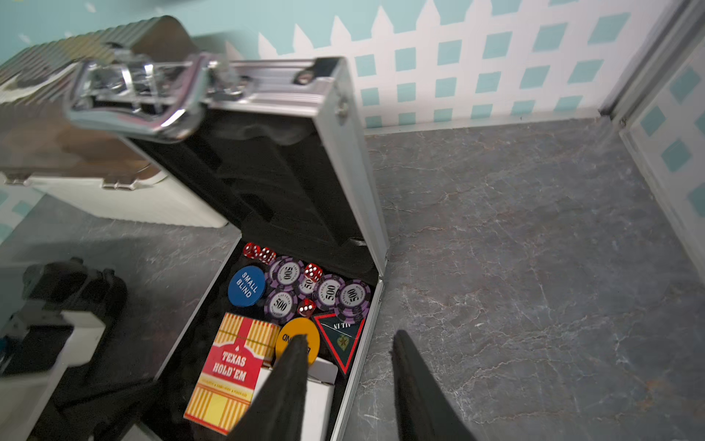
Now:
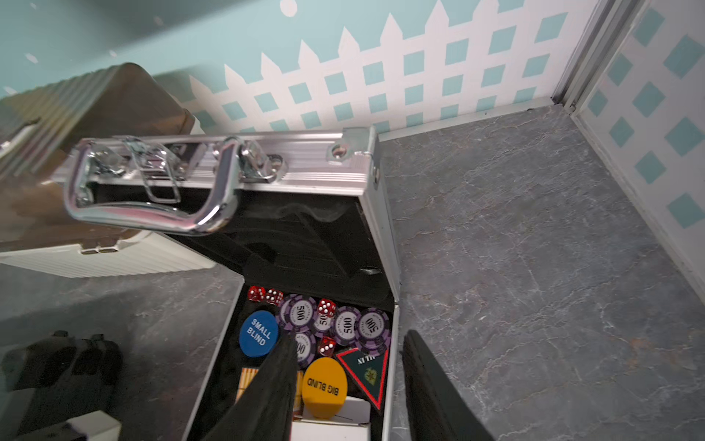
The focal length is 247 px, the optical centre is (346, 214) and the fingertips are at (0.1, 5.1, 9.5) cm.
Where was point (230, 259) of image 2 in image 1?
[229, 211]
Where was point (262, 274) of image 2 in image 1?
[258, 231]
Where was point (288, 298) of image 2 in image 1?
[280, 259]
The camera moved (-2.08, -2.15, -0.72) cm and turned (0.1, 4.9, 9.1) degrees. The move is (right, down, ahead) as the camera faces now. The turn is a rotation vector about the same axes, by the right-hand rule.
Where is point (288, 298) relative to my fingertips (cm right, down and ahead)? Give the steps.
Same point in image 1: (280, 259)
Lens distortion: small, but non-square pixels can throw off triangulation
Estimated depth ≈ 30.4 cm
Right of the camera ≈ -7.1 cm
Down from the camera ≈ 9.7 cm
Offset = (right, down, depth) − fingertips = (-7.1, 9.7, 30.4) − (0.1, 5.1, 9.5) = (-7.2, 4.6, 20.9) cm
Would closing now pinch that exact spot? no
